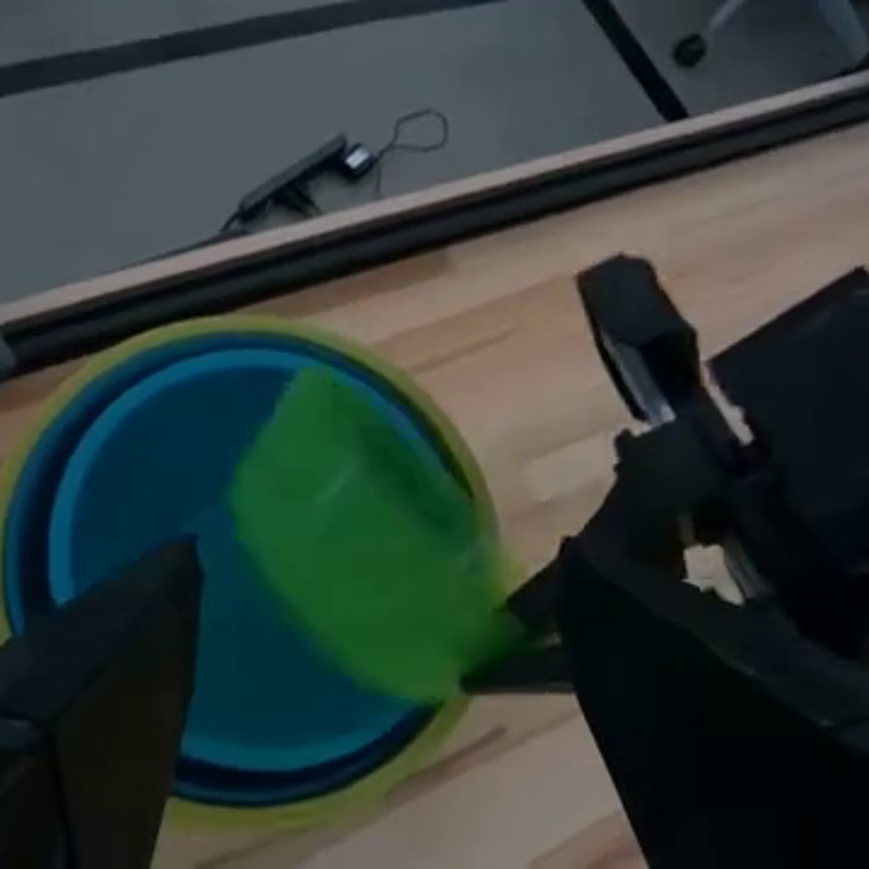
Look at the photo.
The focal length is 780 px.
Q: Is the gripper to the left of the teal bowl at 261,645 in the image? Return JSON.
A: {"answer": false}
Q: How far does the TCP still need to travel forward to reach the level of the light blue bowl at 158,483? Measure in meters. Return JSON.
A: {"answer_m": 0.171}
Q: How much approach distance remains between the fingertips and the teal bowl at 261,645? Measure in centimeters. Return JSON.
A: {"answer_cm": 13.8}
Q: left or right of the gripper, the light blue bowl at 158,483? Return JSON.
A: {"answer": "left"}
